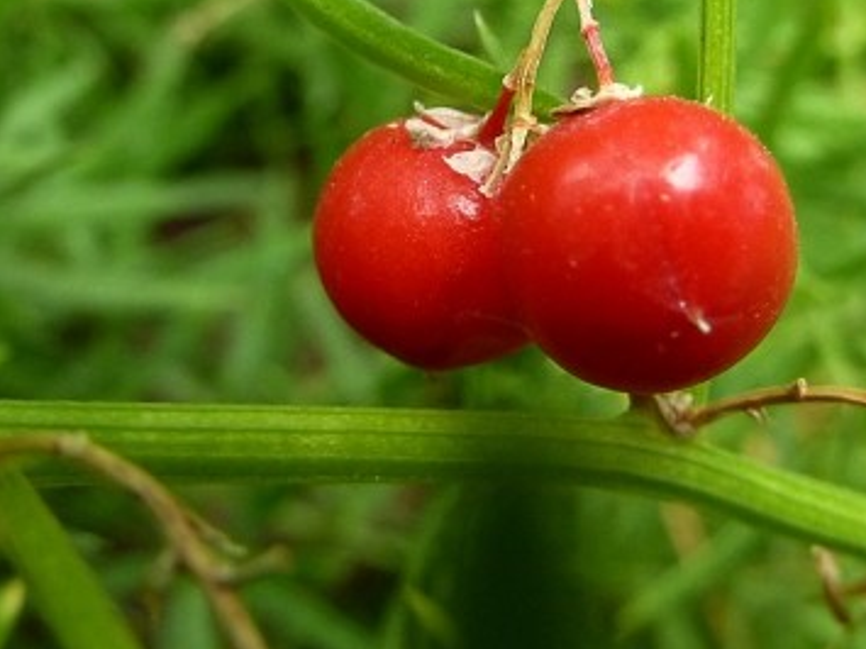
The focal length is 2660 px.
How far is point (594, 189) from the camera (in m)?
0.075
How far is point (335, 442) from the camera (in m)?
0.082
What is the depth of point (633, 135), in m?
0.075
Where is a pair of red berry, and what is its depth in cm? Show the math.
Position in the image: (564, 242)
Edge pixels: (315, 242), (794, 247)
Size in the image = sqrt((794 - 315)**2 + (247 - 242)**2) = 479 px
Real size ~ 1.4 cm
Distance from the camera = focal length * real size / size in the image = 2660 * 1.4 / 479 = 7.8 cm
